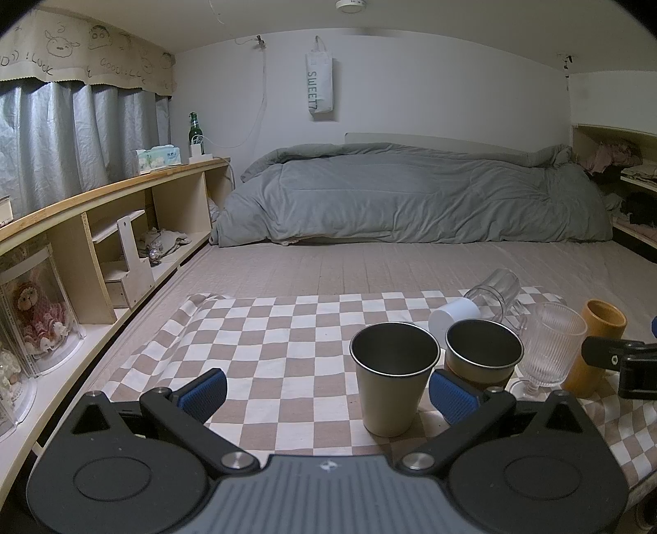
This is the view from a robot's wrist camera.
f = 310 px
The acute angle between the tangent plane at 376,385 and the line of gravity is 9 deg.
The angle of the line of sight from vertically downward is 67 deg.
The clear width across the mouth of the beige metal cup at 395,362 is 7.7 cm.
